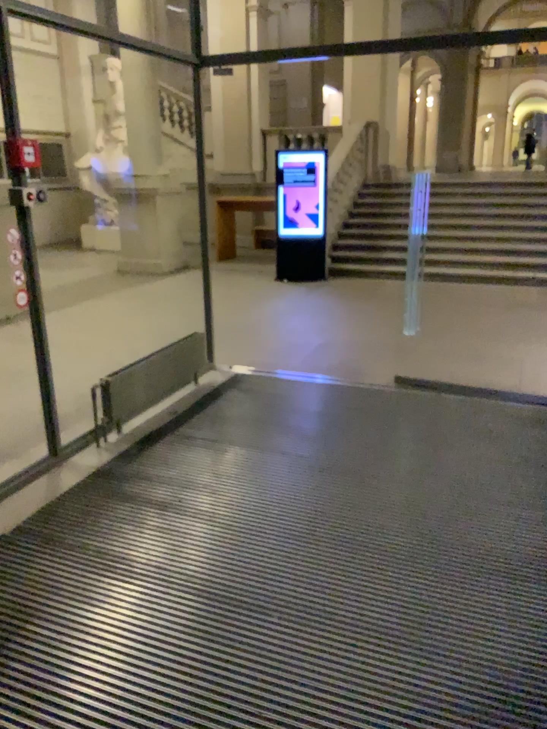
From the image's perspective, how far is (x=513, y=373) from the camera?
469 cm

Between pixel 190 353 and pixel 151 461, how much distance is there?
4.42ft

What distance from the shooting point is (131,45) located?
3.70 meters

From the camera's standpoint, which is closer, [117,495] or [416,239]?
[117,495]

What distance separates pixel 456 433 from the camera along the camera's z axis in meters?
3.76

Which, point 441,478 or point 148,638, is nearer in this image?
point 148,638

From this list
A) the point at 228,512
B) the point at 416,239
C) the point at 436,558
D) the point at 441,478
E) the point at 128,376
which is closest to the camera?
the point at 436,558

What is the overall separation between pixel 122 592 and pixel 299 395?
87.8 inches

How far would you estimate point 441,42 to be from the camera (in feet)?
12.5

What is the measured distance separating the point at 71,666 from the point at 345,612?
966 millimetres

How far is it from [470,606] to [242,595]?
86cm

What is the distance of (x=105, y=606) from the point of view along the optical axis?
90.4 inches

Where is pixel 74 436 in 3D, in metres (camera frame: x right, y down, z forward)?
(-1.23, 0.49, 3.80)

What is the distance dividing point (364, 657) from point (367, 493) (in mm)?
1108

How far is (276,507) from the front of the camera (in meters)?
2.97

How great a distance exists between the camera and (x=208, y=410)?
4156mm

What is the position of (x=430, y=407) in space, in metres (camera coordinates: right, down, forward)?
(1.07, 0.35, 4.16)

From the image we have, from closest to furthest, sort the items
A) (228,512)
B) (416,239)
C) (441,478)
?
(228,512) < (441,478) < (416,239)

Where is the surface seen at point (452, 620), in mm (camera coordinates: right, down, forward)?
(654, 957, 2211)

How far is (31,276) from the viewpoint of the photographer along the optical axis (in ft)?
10.3

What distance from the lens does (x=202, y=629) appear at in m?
2.18

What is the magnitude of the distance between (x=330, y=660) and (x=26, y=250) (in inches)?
93.6

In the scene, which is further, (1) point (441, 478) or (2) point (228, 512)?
(1) point (441, 478)
